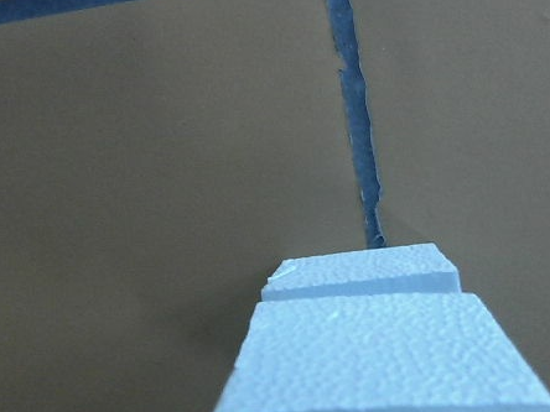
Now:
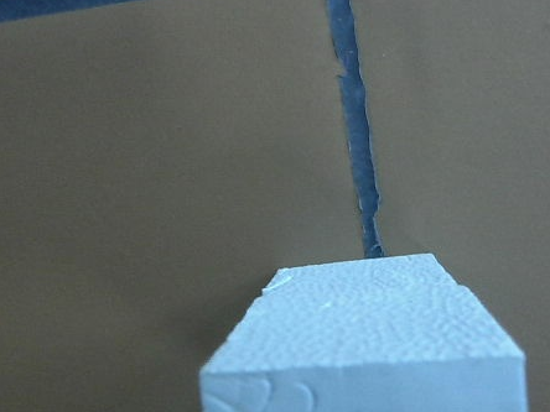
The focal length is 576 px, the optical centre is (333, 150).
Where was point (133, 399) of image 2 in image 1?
[142, 389]
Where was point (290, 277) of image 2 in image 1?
[295, 267]
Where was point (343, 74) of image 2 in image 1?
[344, 68]
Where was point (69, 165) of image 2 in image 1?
[77, 161]
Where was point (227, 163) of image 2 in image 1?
[231, 157]
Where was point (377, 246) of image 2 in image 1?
[379, 236]
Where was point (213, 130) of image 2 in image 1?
[217, 125]
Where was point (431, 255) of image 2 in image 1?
[433, 245]
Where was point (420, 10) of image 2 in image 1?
[418, 4]
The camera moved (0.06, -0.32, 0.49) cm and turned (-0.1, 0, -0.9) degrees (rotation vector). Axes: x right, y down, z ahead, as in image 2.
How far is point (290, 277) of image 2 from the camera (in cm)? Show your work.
Same point in image 1: (295, 267)
Lens distortion: small
With the camera's turn undone = (295, 267) rotated by (0.1, 0, 0.9) degrees = (293, 265)
Shift in y = 265 - 277 = -12 px
Pixels from centre = 265 - 150 = 115 px
Depth = (focal length × move down - pixels from centre × move ahead) / shift = (576 × (-0.32) - 115 × 0.49) / (-12) = (-184.32 - 56.35) / (-12) = -240.67 / (-12) = 20.1 cm
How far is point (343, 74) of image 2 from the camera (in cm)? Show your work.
Same point in image 1: (344, 68)
Lens distortion: small
With the camera's turn undone = (344, 68) rotated by (0.1, 0, 0.9) degrees = (345, 67)
Shift in y = 67 - 74 = -7 px, too small to triangulate
Depth ≈ 22.5 cm
